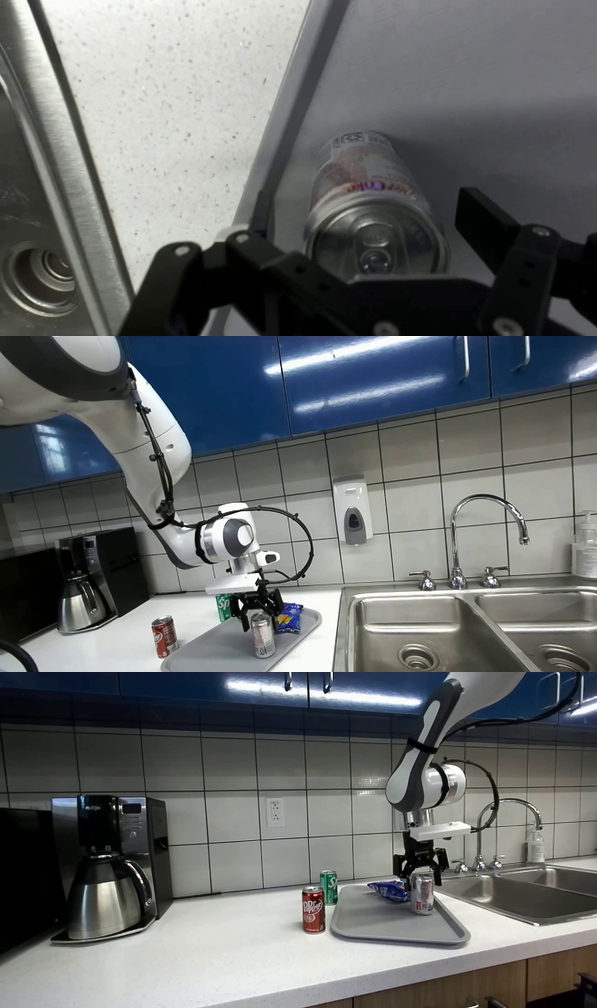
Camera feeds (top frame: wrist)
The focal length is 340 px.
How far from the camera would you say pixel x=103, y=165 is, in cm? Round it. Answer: 24 cm
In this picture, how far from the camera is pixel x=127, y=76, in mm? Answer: 223 mm
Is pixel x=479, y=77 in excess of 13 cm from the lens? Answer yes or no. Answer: yes
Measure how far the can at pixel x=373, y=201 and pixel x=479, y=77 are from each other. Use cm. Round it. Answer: 13 cm
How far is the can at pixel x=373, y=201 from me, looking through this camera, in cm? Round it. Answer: 13 cm
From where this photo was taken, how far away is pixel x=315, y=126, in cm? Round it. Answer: 22 cm
